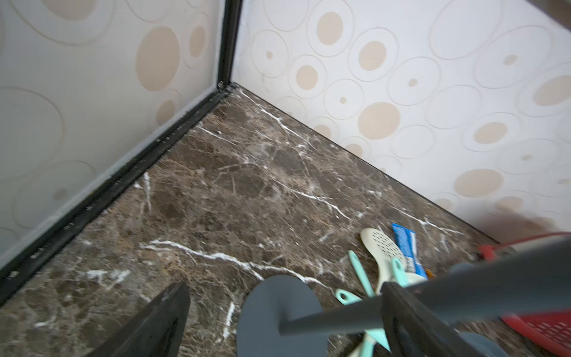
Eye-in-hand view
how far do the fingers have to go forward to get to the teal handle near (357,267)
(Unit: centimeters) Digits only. 20.6
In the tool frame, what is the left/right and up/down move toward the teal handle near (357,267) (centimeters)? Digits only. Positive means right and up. (14.2, -22.6)
